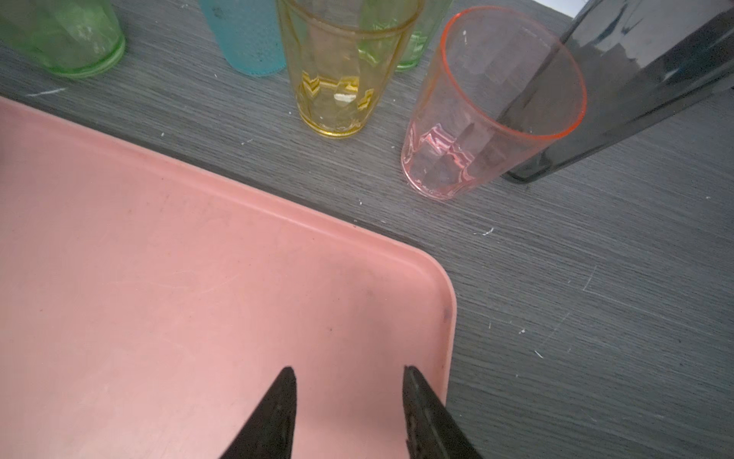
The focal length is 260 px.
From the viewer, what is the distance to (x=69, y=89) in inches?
7.32

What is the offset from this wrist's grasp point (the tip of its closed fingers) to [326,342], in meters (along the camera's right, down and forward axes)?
(-0.016, 0.015, 0.067)

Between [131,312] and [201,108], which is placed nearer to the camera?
[131,312]

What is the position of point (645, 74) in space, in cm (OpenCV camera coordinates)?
(14.5, -7.3, 12.7)

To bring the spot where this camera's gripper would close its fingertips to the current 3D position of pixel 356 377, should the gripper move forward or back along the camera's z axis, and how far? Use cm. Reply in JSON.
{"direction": "forward", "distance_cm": 6.4}

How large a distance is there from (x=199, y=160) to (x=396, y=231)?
0.153 meters

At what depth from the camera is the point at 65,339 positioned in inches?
5.54

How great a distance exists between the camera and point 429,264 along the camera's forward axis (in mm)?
178

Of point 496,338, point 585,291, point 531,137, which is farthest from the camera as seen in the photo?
point 585,291

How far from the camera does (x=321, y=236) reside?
0.591ft

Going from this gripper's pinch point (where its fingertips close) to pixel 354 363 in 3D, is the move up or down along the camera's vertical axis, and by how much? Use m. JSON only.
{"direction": "down", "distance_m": 0.027}

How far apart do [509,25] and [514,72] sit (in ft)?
0.092

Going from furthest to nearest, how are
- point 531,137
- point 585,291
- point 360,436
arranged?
1. point 585,291
2. point 360,436
3. point 531,137

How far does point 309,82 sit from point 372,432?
0.662 ft

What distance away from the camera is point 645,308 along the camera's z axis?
0.689ft

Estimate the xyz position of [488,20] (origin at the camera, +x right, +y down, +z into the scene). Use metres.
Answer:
(0.078, -0.113, 0.147)

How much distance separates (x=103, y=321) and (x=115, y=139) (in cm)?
10.7

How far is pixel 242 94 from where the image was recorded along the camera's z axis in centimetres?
20.8

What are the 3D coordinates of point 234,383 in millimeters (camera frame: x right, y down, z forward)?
(-68, 81, 147)

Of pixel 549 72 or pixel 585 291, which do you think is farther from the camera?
pixel 585 291

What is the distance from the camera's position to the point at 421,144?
16.6 centimetres

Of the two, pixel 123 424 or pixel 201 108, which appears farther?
pixel 201 108

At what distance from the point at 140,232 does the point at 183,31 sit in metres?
0.168

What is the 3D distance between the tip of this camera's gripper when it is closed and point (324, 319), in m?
0.074

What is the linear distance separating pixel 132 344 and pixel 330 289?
0.379 feet

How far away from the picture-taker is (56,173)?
0.536 ft

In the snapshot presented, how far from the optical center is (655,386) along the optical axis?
191 mm
